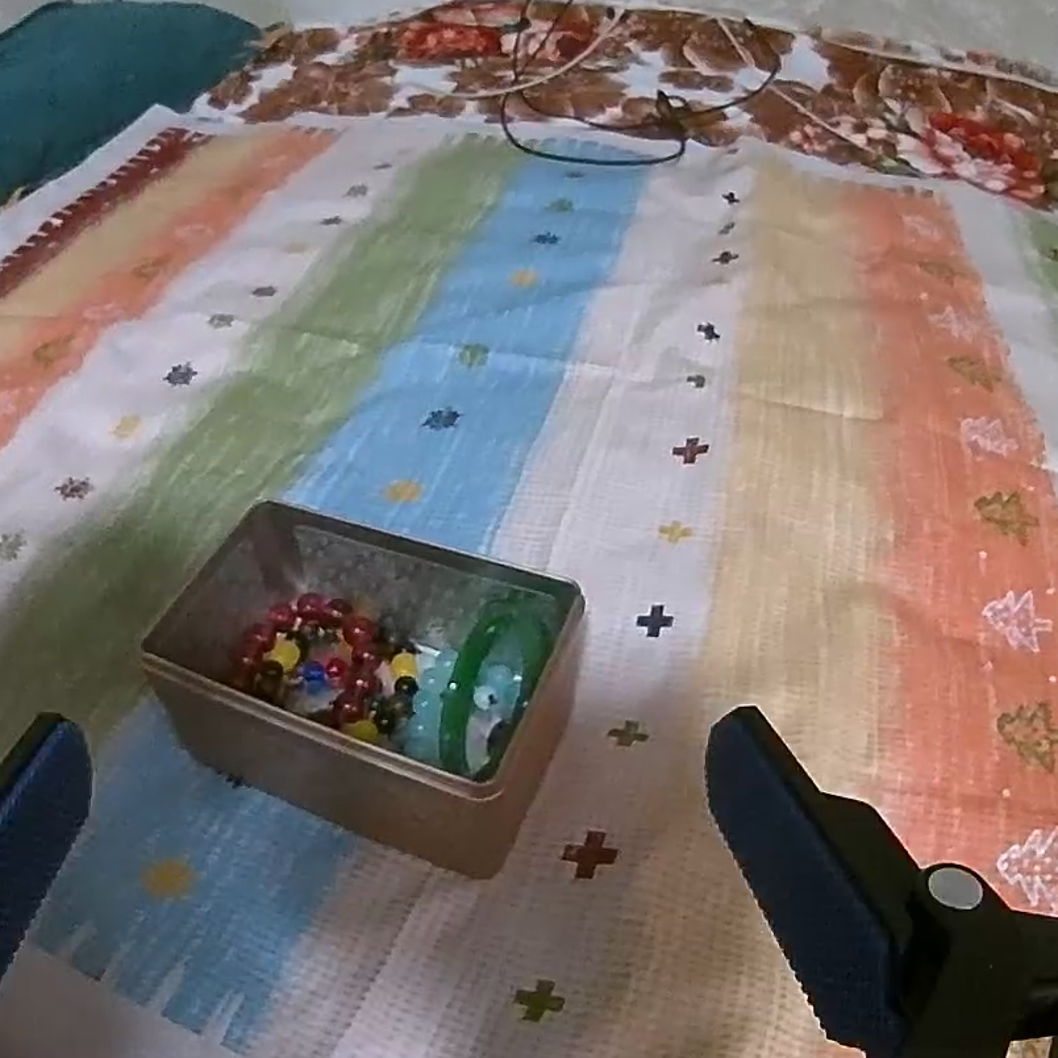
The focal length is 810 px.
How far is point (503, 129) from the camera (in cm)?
79.3
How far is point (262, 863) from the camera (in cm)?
27.8
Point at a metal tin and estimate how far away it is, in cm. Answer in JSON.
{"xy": [278, 554], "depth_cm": 34.8}
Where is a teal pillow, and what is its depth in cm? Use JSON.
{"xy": [66, 79], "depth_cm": 85.4}
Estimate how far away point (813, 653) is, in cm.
31.8
